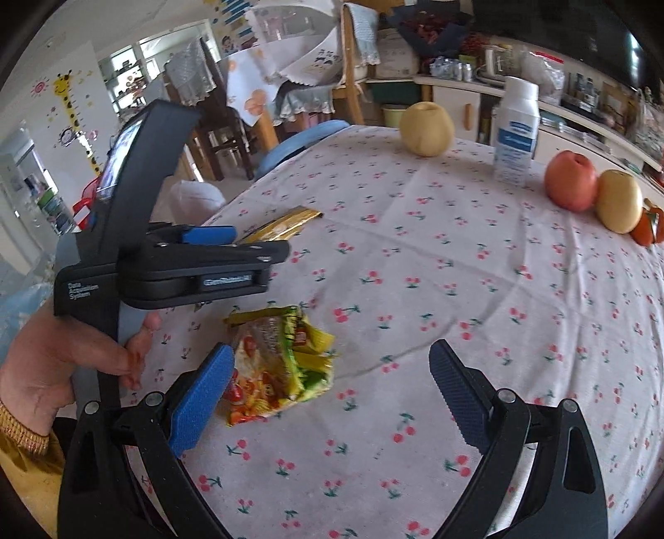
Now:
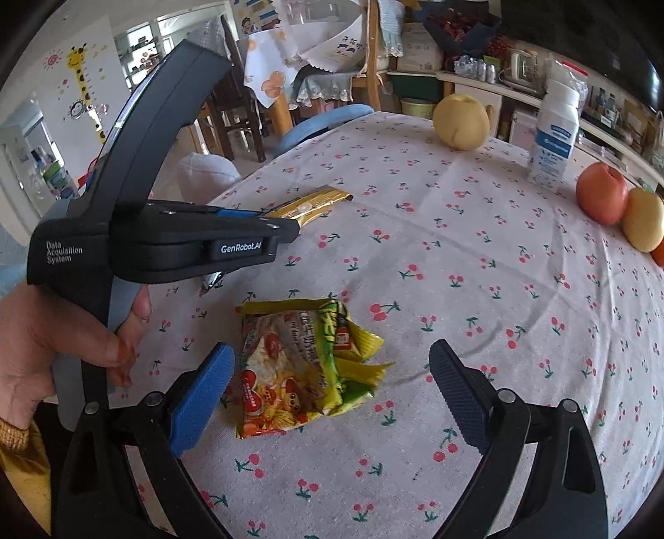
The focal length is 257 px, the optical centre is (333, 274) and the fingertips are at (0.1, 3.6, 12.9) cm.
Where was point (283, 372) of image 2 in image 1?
[259, 368]
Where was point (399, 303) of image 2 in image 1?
[360, 306]
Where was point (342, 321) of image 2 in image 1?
[300, 323]
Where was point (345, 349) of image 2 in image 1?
[302, 345]
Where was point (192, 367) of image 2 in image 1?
[190, 371]
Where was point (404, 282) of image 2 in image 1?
[365, 288]
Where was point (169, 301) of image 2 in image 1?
[168, 318]
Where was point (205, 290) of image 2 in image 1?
[199, 306]
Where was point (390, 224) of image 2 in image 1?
[354, 237]
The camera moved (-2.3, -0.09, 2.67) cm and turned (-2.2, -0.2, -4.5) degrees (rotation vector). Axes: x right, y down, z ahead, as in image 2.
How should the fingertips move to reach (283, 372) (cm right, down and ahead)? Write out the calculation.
Same point in image 1: (259, 368)
Lens distortion: too large to triangulate
Depth by eye ≈ 11.4 cm
Right of the camera ≈ -2.4 cm
Down from the camera ≈ 4.7 cm
Offset = (right, down, depth) − fingertips = (-2.4, 4.7, 11.4) − (0.1, 3.6, 12.9) = (-2.5, 1.1, -1.5) cm
Would closing now pinch that exact spot? maybe
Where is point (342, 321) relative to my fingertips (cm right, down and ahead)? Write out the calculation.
Same point in image 1: (300, 323)
Lens distortion: small
Corrected for the turn = (300, 323) rotated by (2.2, 0.2, 4.5) degrees = (298, 310)
Disparity in x = 298 − 342 = -44 px
Pixels from centre = 298 − 333 = -35 px
Depth = (focal length × move right − pixels from centre × move ahead) / disparity = (257 × (-2.3) − (-35) × 2.67) / (-44) = (-591.1 − (-93.45)) / (-44) = -497.65 / (-44) = 11.3 cm
Right of the camera = (x − centre x) × depth / focal length = (342 − 333) × 11.3 / 257 = 0.4 cm
Down from the camera = (y − centre y) × depth / focal length = (321 − 274) × 11.3 / 257 = 2.1 cm
Offset = (right, down, depth) − fingertips = (0.4, 2.1, 11.3) − (0.1, 3.6, 12.9) = (0.3, -1.5, -1.6) cm
Would closing now pinch that exact spot? no
